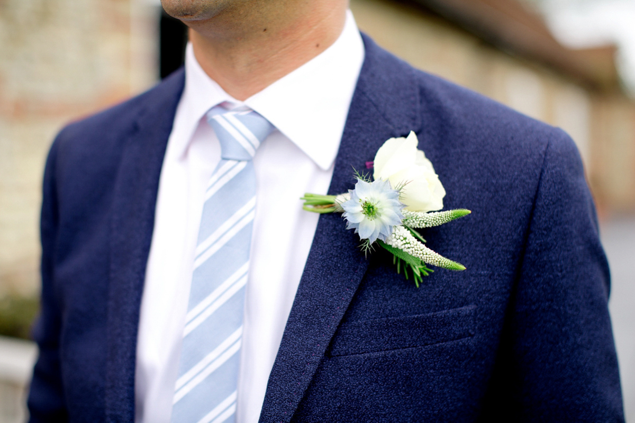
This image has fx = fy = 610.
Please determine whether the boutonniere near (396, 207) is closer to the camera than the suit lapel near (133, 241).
yep
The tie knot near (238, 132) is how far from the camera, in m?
about 0.558 m
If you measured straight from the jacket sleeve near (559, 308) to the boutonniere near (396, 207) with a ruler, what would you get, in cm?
about 17.6 cm
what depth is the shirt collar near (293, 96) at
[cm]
about 56.3 cm
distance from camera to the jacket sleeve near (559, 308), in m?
about 0.525 m
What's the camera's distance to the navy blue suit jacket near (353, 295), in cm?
about 50.9 cm
